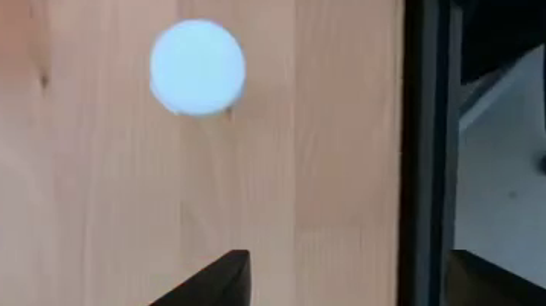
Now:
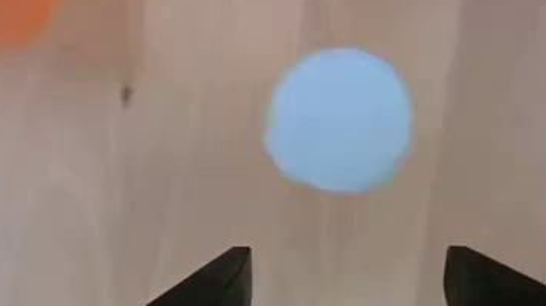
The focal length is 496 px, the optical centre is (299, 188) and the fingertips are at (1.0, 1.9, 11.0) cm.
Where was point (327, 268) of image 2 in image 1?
[227, 223]
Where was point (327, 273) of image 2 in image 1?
[227, 227]
